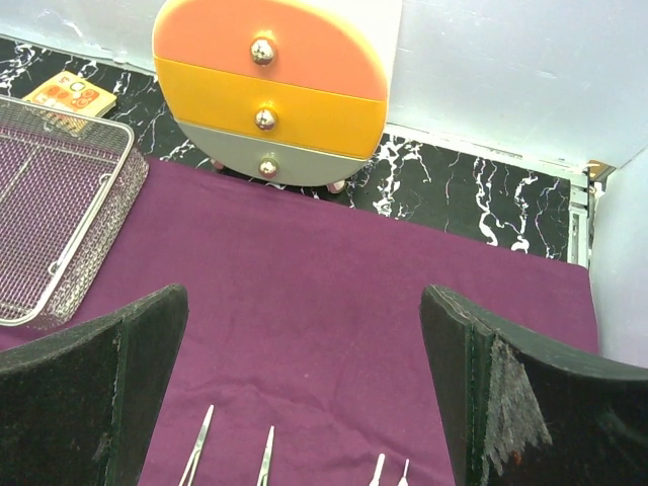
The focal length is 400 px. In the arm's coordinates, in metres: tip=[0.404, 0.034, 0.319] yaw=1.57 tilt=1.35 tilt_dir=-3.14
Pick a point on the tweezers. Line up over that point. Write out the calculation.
Tweezers: at (192, 465)
Going straight down, the gripper lands at: (308, 393)
Gap right in the picture ~ -0.111 m
Gap up in the picture ~ -0.066 m
Picture right, in the arm's axes = (cos(yaw), sin(yaw)) = (cos(1.57), sin(1.57)) = (0.001, 1.000)
Picture up, in the arm's axes = (-sin(yaw), cos(yaw)) = (-1.000, 0.001)
Move = gap right * picture right + gap up * picture up = -0.111 * (0.001, 1.000) + (-0.066) * (-1.000, 0.001) = (0.066, -0.111) m
New position = tip + move = (0.404, 0.034) + (0.066, -0.111) = (0.470, -0.077) m
Distance to move = sqrt(0.066**2 + (-0.111)**2) = 0.129 m
Lined up before the move (within 0.02 m)? 0.129 >= 0.02, so no
